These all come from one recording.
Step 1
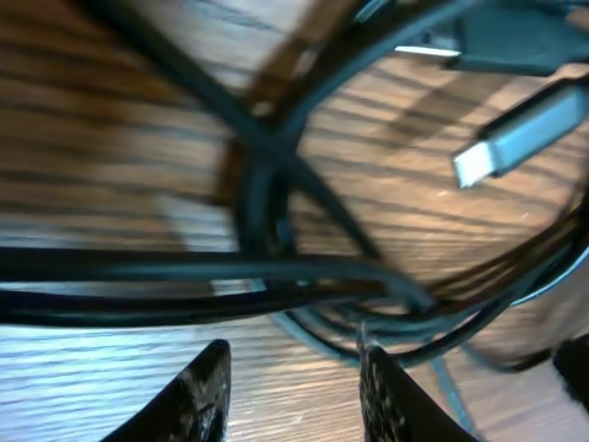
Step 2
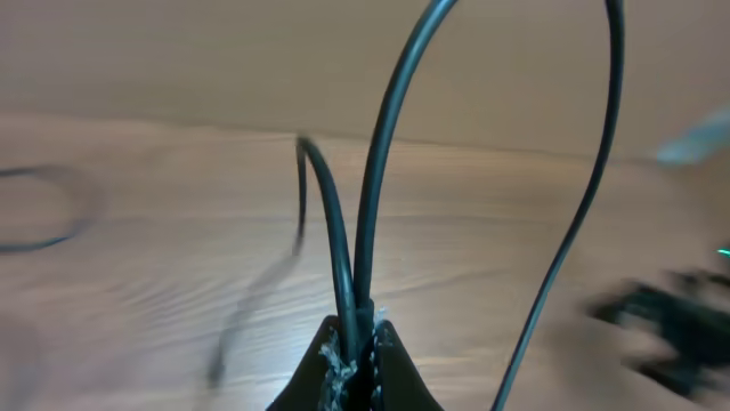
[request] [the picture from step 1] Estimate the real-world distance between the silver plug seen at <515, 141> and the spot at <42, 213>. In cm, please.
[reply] Approximately 10.8 cm.
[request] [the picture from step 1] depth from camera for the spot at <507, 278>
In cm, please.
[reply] Approximately 14.1 cm.
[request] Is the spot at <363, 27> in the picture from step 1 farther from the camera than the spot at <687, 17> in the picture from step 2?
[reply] No.
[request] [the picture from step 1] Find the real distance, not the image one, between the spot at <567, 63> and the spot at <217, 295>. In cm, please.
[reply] Approximately 10.3 cm.
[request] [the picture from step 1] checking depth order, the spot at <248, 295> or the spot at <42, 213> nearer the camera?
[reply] The spot at <42, 213>.
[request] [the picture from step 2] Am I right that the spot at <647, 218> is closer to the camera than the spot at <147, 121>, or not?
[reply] No.
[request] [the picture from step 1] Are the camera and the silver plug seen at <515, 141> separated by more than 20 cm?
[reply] No.
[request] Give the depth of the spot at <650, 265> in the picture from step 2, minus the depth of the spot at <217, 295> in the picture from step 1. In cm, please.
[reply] 60.3 cm.
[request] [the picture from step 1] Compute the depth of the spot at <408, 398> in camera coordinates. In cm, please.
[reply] Approximately 6.6 cm.
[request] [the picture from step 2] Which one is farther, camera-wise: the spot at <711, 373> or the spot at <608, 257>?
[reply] The spot at <608, 257>.
